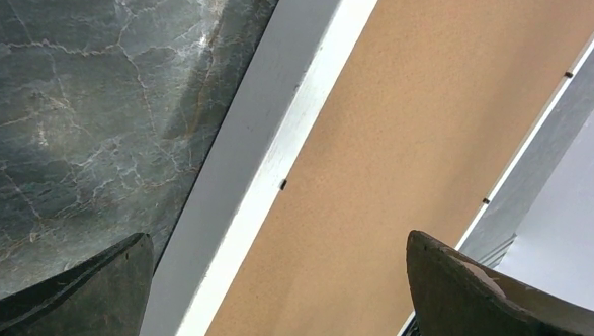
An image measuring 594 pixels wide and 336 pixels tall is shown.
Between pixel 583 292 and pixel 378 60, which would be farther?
pixel 583 292

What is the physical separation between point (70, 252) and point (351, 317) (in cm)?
23.2

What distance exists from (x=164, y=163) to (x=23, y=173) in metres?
0.046

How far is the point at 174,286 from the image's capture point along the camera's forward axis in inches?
6.84

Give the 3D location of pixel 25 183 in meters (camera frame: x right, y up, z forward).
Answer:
(-0.079, -0.005, 0.123)

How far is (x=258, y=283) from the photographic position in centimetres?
20.5

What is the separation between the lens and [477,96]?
27.9cm

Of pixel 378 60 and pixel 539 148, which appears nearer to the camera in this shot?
pixel 378 60

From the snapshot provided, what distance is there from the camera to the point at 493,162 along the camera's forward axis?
385 mm

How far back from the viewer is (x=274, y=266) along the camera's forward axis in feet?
0.680

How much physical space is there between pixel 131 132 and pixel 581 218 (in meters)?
0.841

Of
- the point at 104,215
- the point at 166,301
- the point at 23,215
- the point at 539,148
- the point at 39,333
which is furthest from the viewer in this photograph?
the point at 539,148

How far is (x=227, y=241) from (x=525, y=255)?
841 mm

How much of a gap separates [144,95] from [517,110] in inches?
12.50

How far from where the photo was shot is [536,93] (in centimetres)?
37.4

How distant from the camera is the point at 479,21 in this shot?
0.752 feet

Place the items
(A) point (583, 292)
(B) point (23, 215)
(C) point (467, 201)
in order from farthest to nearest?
(A) point (583, 292) > (C) point (467, 201) > (B) point (23, 215)

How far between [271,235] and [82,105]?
3.82 inches

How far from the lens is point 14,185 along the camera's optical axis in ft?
0.397

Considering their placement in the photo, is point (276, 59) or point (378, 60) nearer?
point (276, 59)

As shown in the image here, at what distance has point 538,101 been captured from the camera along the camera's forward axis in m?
0.396

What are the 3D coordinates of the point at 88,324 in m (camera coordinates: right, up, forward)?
(-0.047, -0.035, 0.095)

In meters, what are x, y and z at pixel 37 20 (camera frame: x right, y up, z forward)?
(-0.063, 0.036, 0.105)
